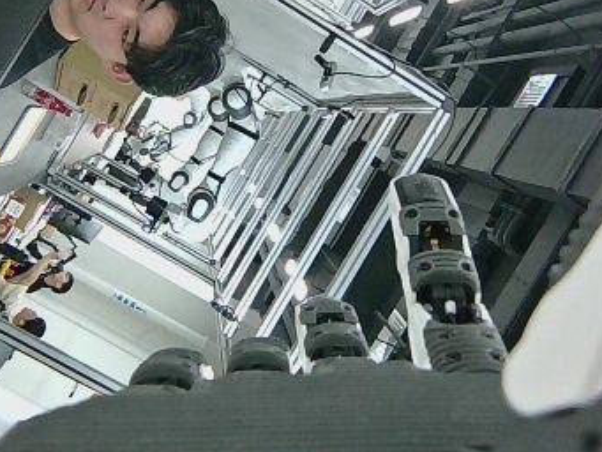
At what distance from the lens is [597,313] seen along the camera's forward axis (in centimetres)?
9.9

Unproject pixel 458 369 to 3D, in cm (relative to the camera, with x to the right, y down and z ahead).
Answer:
(4.8, 4.3, 25.4)

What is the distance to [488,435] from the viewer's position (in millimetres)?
120

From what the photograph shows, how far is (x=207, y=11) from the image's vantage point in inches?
48.39

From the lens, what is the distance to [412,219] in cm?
23.7

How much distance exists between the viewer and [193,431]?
0.554 feet

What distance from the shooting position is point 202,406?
0.585 ft

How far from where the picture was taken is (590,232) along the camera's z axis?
0.14m

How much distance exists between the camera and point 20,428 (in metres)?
0.12

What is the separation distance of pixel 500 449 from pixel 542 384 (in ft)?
0.03

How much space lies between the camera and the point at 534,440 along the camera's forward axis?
0.09m

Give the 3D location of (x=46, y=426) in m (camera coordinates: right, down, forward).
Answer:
(-0.038, 0.030, 0.124)

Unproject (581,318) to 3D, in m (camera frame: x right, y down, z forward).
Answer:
(0.033, 0.011, 0.100)
